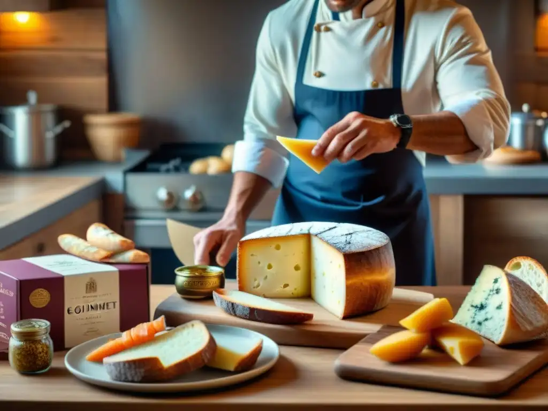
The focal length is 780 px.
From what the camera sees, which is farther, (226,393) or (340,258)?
(340,258)

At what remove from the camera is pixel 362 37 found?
2.00 meters

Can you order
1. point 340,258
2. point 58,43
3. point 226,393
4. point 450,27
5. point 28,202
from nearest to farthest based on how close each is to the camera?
point 226,393, point 340,258, point 450,27, point 28,202, point 58,43

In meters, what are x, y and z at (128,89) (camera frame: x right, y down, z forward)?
(-0.63, -0.50, 3.38)

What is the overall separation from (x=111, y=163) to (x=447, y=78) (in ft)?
5.66

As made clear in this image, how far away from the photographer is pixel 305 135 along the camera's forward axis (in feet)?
6.85

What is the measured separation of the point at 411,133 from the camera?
1.63m

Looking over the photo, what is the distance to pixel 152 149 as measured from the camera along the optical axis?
338cm

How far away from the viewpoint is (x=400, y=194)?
2031mm

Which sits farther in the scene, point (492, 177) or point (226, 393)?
point (492, 177)

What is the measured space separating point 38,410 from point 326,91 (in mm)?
1227

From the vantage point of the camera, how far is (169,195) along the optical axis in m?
2.79

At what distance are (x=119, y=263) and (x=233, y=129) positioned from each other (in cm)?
212

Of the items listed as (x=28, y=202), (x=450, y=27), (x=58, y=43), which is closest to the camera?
(x=450, y=27)

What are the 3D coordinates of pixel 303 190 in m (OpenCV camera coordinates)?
(0.08, -0.04, 2.09)

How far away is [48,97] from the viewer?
11.0ft

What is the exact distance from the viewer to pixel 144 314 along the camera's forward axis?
1.30 m

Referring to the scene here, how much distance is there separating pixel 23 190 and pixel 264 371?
5.82 feet

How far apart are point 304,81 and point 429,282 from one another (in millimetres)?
625

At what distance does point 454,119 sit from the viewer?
1719mm

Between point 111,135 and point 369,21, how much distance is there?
152 cm

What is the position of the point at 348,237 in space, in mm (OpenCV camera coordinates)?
(143, 62, 1490)

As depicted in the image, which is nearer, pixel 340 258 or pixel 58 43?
pixel 340 258
